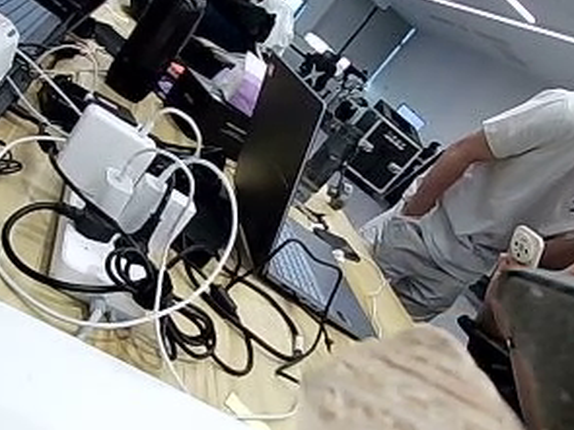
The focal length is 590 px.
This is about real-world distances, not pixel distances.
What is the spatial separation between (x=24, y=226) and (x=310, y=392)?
0.459m

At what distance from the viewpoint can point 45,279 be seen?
17.84 inches

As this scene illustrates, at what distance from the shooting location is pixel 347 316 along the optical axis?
3.009 feet

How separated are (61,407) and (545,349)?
355mm

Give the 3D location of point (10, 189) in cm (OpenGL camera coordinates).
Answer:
(-26.4, 2.5, -54.0)

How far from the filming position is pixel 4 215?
505 millimetres

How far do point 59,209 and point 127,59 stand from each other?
23.62 inches

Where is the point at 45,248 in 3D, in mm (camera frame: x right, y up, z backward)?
(-216, -29, -506)

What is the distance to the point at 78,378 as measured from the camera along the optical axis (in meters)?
0.401

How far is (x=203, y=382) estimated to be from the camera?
1.703ft

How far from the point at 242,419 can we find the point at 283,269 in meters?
0.367

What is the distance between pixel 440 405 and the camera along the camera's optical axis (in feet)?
0.341

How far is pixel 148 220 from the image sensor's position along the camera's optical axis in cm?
54.0

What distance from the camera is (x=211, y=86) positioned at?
121.9 centimetres

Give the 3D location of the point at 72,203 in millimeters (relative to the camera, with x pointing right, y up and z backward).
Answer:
(-208, 12, -553)

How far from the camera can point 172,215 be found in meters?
0.554
